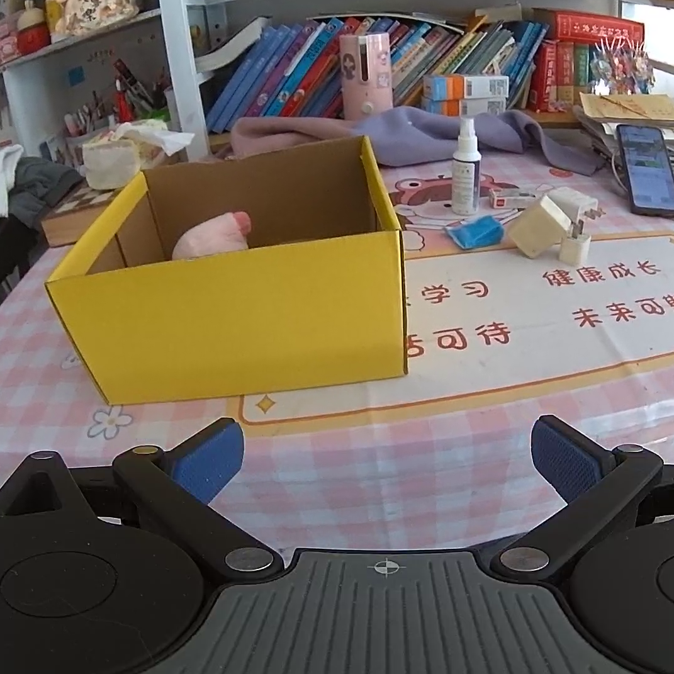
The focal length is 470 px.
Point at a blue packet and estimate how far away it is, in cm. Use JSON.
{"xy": [475, 233], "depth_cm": 48.5}
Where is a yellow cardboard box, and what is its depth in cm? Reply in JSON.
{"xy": [235, 316], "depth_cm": 28.3}
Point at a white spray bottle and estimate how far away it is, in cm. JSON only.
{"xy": [466, 170], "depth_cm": 51.4}
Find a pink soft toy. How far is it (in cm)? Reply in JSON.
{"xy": [210, 240], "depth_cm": 37.3}
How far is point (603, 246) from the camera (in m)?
0.479
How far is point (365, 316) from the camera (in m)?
0.299
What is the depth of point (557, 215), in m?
0.433
